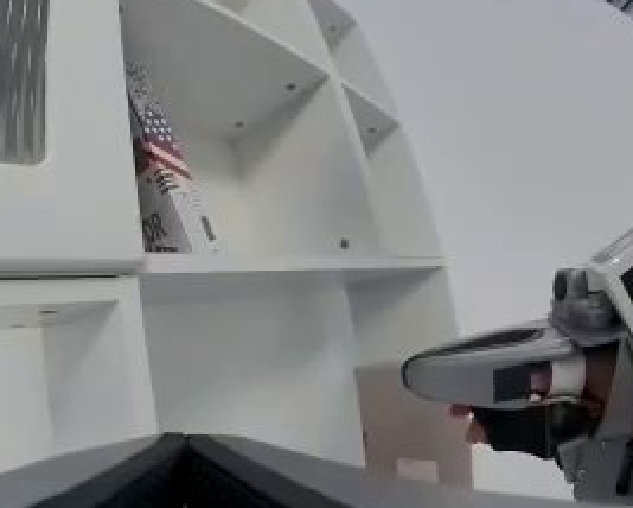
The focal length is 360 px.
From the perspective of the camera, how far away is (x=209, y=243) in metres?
0.359

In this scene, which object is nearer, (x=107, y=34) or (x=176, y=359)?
(x=107, y=34)

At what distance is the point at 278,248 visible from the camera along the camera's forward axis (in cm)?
64.4

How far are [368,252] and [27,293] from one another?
47.0 centimetres

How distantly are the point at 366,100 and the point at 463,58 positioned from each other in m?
0.325

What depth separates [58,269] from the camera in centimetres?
16.1

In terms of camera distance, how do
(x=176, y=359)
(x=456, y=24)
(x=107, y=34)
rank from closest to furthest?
1. (x=107, y=34)
2. (x=176, y=359)
3. (x=456, y=24)

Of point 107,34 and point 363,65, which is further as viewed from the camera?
point 363,65

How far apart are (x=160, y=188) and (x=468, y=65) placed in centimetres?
79.3

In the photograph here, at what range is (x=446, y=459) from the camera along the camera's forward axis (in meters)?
0.715

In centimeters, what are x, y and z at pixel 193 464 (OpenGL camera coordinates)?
(-3.2, -6.2, -9.1)

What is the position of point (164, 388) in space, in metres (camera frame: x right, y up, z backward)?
(-0.241, -0.229, -0.539)

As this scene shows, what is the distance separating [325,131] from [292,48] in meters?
0.143

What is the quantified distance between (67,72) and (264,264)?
8.76 inches

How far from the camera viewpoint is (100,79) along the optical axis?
0.204m

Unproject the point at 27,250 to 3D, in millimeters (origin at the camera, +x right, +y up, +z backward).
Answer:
(-146, 3, -143)

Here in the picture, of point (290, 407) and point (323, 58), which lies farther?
point (290, 407)

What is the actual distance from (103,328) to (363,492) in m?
0.207

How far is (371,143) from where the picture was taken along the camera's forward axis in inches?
34.05

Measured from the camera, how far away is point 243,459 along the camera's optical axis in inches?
3.44

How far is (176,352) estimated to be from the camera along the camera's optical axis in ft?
1.875

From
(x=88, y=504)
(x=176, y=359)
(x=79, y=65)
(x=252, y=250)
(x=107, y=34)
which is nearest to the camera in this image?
(x=88, y=504)

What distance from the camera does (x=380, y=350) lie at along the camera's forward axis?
2.822 ft
